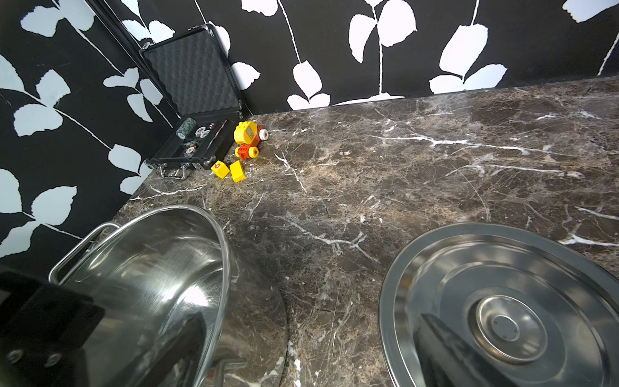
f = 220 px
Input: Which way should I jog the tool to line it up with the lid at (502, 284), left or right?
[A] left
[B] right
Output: [B]
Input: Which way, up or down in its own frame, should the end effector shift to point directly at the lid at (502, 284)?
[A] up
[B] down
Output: [B]
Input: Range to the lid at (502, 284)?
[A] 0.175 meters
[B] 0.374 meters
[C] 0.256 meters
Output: [C]
